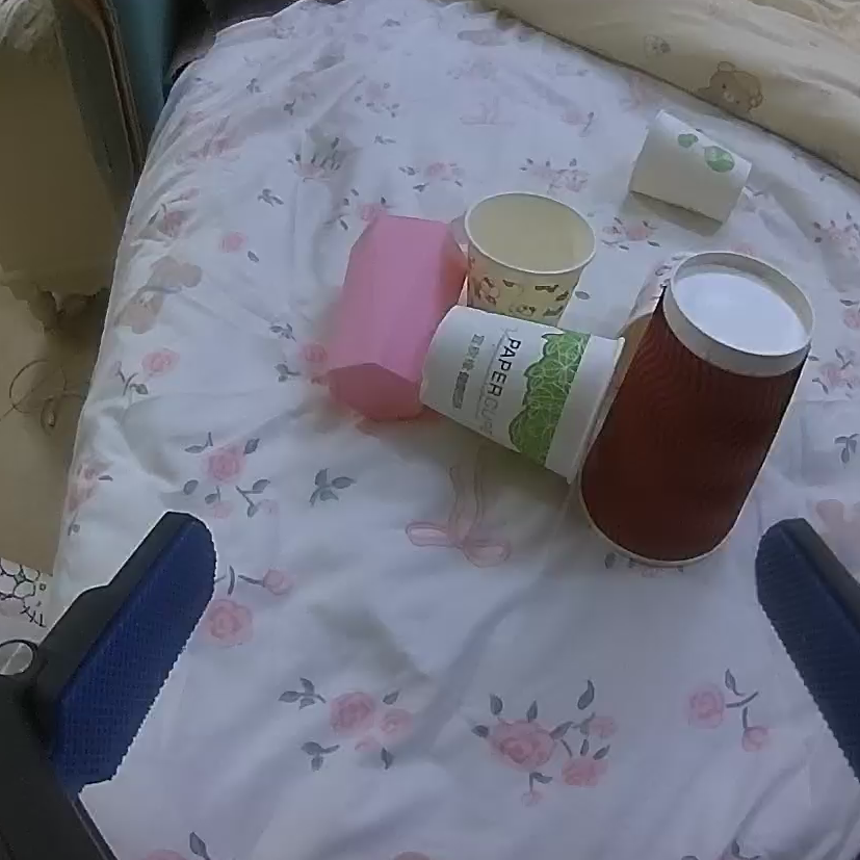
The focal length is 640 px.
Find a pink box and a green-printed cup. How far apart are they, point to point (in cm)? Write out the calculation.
Pink box: pixel (392, 316), depth ≈ 30.6 cm
Green-printed cup: pixel (522, 389), depth ≈ 27.8 cm
Offset in the image plane ≈ 6.9 cm
Depth offset = 30.6 - 27.8 = 2.8 cm
Total distance = √(offset in the image plane² + depth offset²) = √(6.9² + 2.8²) = 7.4 cm
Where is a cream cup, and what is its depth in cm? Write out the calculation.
Position in the image: (527, 254)
Edge pixels: (464, 241), (583, 269)
Apparent size = √((583 - 464)² + (269 - 241)²) = 122 px
Physical size ≈ 6.1 cm
Distance from the camera = focal length · physical size / apparent size = 640 · 6.1 / 122 = 32.0 cm
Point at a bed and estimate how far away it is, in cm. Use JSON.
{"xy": [480, 711], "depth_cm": 22.2}
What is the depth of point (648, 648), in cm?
24.7
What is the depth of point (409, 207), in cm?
45.0
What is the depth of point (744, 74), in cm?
54.9
